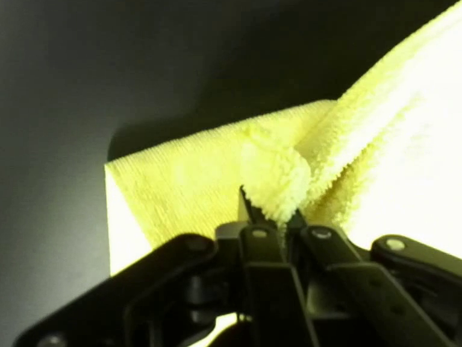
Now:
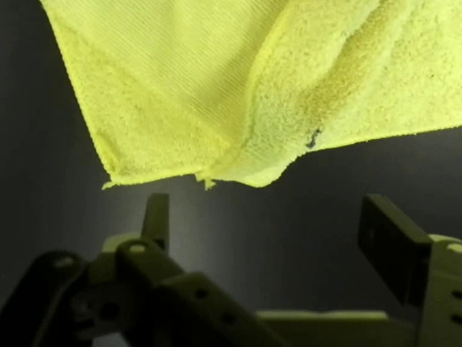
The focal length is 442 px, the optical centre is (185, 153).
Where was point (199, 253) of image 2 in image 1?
out of view
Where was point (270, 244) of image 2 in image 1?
out of view
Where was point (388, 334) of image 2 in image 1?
on the gripper
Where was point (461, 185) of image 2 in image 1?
out of view
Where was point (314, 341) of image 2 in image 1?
on the gripper
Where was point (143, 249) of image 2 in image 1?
on the gripper
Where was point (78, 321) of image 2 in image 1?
on the gripper
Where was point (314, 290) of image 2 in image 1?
out of view
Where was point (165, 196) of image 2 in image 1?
on the gripper
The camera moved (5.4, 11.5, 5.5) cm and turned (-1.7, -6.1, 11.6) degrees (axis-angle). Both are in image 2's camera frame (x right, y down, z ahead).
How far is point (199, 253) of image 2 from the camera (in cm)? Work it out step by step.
In image 1: out of view, so can't triangulate
Depth by eye ≈ 28.1 cm
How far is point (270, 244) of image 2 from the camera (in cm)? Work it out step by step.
In image 1: out of view, so can't triangulate
Depth by eye ≈ 27.9 cm
